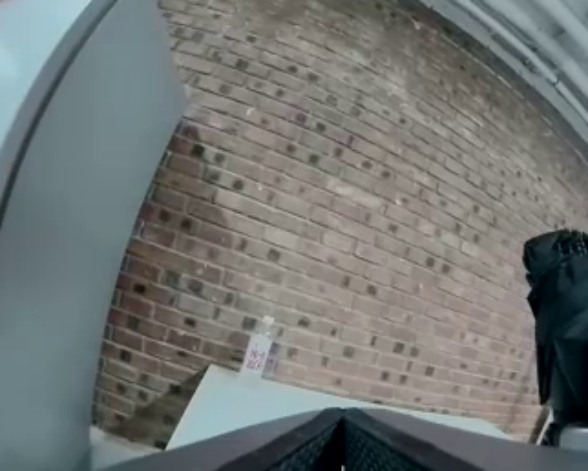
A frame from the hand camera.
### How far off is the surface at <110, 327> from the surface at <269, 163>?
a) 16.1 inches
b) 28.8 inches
b

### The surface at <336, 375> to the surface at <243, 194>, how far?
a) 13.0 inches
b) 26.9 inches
b

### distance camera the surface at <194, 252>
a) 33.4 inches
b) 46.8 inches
a

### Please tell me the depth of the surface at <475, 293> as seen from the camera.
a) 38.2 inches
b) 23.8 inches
a

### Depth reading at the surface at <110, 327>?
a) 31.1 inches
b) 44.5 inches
a

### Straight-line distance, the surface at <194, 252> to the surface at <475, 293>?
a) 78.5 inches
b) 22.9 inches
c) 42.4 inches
c

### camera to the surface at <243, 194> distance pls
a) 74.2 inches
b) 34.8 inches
b

